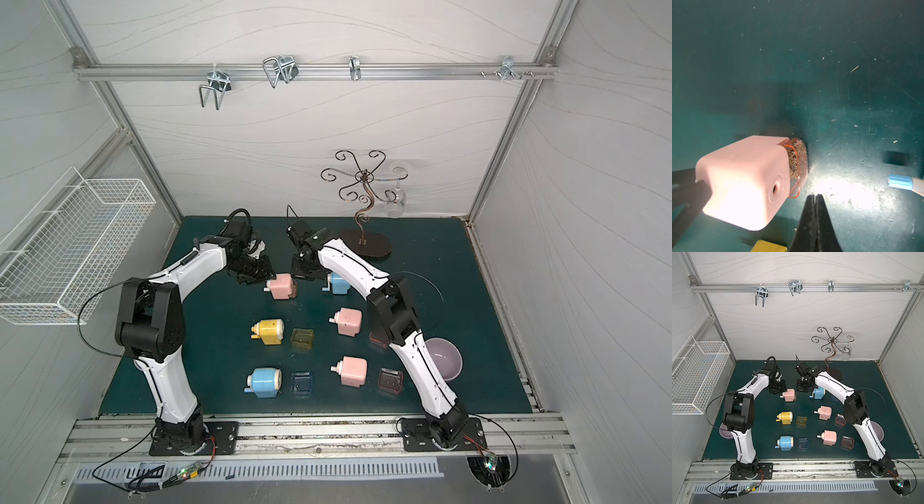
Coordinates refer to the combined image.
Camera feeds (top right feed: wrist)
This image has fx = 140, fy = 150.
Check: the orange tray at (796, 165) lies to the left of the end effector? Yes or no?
Yes.
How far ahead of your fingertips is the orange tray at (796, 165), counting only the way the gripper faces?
For the fingertips to be even with the orange tray at (796, 165), the arm must advance 0.054 m.
